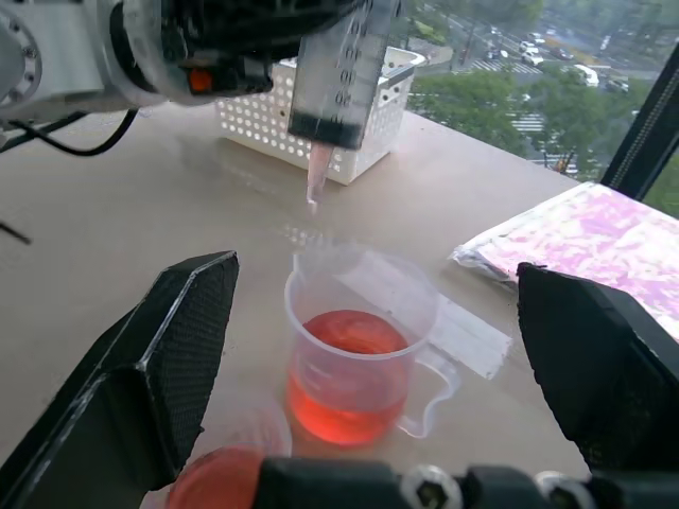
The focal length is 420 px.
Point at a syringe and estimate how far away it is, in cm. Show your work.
Pixel: (341, 58)
Endpoints: (295, 87), (371, 107)
Span in the image = √((371 - 295)² + (107 - 87)²) = 79 px
Physical span ≈ 3.8 cm
Distance = focal length × physical span / span in the image = 420 × 3.8 / 79 = 20.2 cm
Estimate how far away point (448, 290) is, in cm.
39.8
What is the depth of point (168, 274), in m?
0.08
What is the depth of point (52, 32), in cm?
20.9
